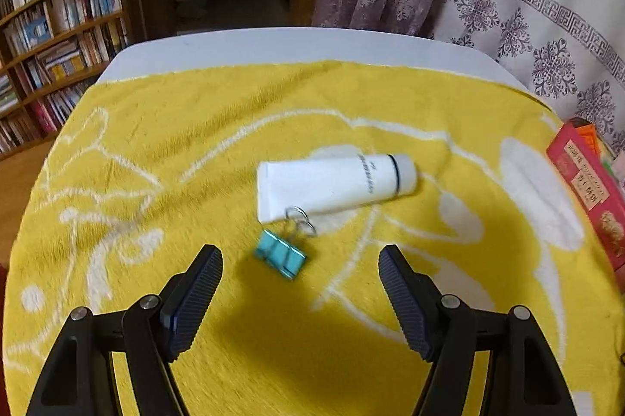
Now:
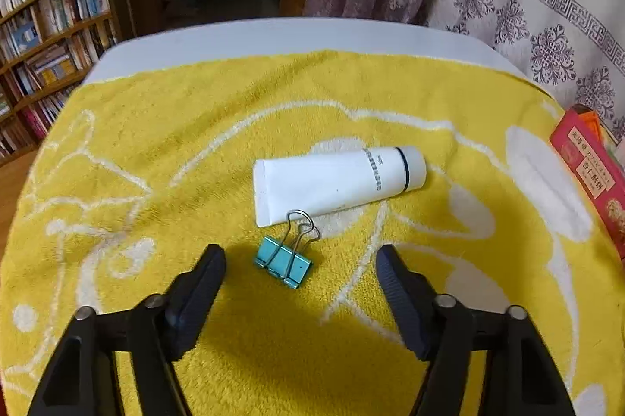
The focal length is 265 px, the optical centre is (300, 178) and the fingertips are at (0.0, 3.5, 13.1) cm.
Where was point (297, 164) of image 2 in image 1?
[298, 167]
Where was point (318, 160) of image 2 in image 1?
[316, 164]
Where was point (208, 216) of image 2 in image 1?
[213, 210]
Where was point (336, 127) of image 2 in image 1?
[335, 134]
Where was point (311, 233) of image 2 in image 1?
[307, 230]
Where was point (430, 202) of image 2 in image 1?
[419, 207]
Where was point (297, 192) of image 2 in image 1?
[297, 192]
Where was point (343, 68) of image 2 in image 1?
[345, 78]
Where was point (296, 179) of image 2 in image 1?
[296, 181]
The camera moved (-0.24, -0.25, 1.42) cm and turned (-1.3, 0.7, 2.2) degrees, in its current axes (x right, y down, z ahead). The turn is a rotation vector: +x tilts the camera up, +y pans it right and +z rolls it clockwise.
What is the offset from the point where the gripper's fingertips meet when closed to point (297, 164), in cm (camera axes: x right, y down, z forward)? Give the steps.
In image 1: (298, 167)
Lens distortion: small
Corrected for the turn = (298, 167) rotated by (1.3, -0.7, -2.2) degrees = (294, 161)
Disparity in x = 294 - 297 = -3 px, too small to triangulate
Depth by eye ~ 15.4 cm
Right of the camera = (x - centre x) * depth / focal length = (297 - 300) * 15.4 / 265 = -0.2 cm
Down from the camera = (y - centre y) * depth / focal length = (164 - 178) * 15.4 / 265 = -0.8 cm
From the fingertips = (right, down, depth) - fingertips = (-0.2, -0.8, 15.4) - (0.0, 3.5, 13.1) = (-0.2, -4.3, 2.3) cm
Between the fingers? no
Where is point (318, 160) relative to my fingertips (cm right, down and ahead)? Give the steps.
In image 1: (316, 164)
Lens distortion: small
Corrected for the turn = (316, 164) rotated by (1.3, -0.7, -2.2) degrees = (312, 157)
Disparity in x = 312 - 318 = -6 px, too small to triangulate
Depth by eye ~ 15.3 cm
Right of the camera = (x - centre x) * depth / focal length = (318 - 300) * 15.3 / 265 = 1.0 cm
Down from the camera = (y - centre y) * depth / focal length = (160 - 178) * 15.3 / 265 = -1.0 cm
From the fingertips = (right, down, depth) - fingertips = (1.0, -1.0, 15.3) - (0.0, 3.5, 13.1) = (1.0, -4.5, 2.2) cm
Between the fingers? no
